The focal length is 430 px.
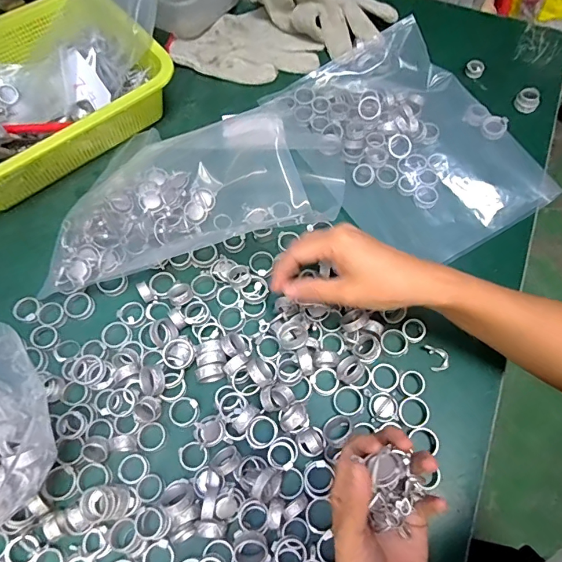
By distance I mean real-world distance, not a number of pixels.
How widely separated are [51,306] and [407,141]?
419 millimetres

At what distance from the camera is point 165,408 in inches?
15.37

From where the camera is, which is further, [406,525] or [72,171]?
[72,171]

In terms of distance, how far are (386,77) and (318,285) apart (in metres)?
0.357

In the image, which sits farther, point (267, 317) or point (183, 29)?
point (183, 29)

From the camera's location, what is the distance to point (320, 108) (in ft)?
1.769

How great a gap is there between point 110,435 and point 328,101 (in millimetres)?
442

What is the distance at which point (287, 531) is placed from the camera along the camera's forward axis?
1.125ft

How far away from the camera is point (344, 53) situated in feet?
1.882

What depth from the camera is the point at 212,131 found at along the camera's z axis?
525mm

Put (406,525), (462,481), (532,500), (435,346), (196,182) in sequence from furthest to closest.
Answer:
(532,500) > (196,182) > (435,346) > (462,481) > (406,525)

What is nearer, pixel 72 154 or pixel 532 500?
pixel 72 154

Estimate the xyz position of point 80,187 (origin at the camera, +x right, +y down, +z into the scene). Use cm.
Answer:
(-22.4, -10.4, 51.0)

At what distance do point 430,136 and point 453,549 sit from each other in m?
0.431

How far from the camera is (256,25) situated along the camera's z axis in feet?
1.994

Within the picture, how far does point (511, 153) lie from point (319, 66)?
10.40 inches

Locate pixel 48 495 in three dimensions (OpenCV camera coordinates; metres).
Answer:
(-0.192, 0.178, 0.363)

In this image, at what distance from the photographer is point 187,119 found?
1.792ft

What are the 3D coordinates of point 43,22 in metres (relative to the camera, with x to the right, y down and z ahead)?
(-0.271, -0.295, 0.530)

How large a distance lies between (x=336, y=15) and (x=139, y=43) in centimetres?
25.5

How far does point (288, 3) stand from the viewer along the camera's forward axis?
0.588 meters

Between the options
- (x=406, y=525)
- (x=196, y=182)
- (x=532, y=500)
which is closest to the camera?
(x=406, y=525)

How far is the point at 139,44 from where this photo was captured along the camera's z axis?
508mm
